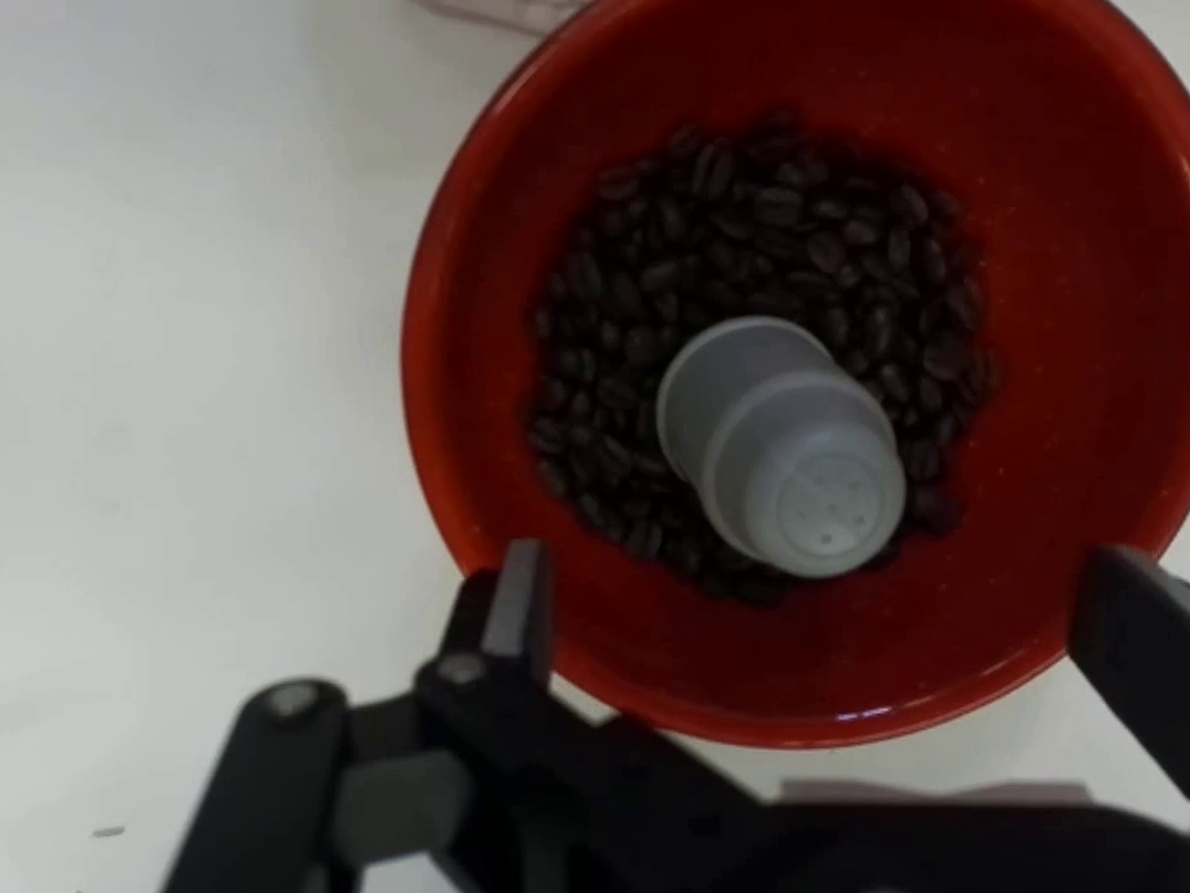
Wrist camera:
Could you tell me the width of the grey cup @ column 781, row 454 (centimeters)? 3.9
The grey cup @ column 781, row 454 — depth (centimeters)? 16.9
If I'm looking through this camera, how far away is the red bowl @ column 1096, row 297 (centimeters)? 21.0
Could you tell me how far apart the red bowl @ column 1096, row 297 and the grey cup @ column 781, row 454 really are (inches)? 3.7
